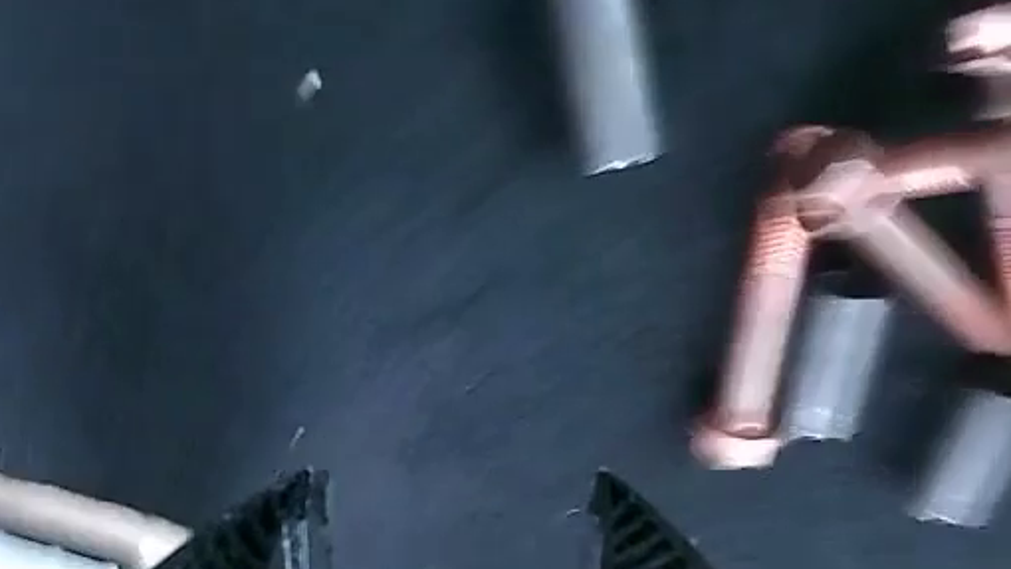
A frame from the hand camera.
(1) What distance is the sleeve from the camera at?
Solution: 0.197 m
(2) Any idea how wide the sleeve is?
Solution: 0.019 m
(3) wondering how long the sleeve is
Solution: 0.034 m
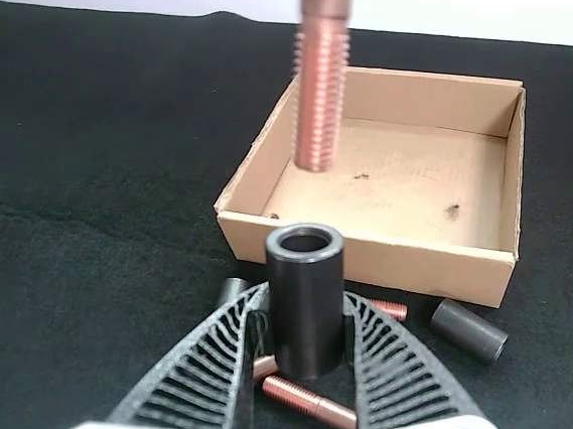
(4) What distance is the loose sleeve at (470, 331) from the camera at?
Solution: 0.241 m
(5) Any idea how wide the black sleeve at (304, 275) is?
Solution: 0.019 m
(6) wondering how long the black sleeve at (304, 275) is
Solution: 0.043 m
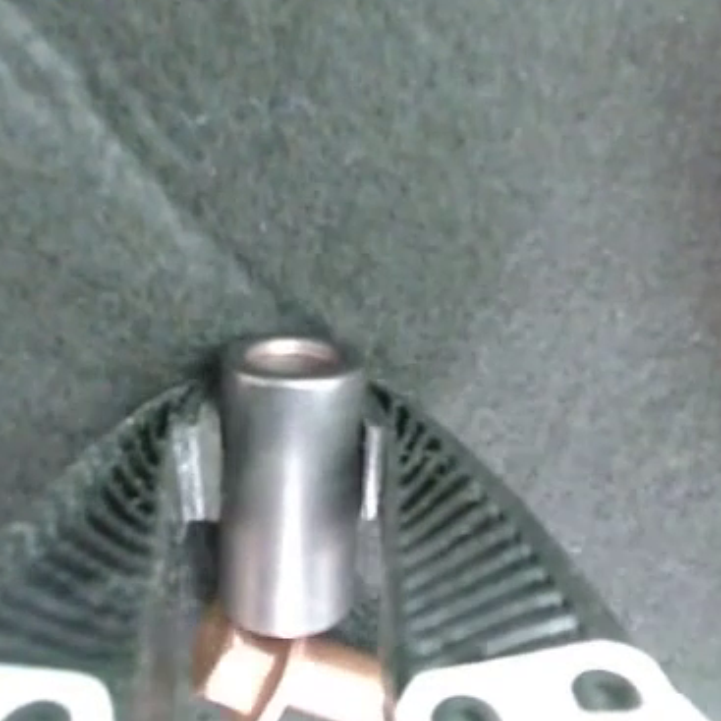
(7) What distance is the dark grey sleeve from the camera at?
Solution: 0.119 m
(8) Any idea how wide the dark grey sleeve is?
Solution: 0.020 m
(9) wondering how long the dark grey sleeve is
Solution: 0.042 m
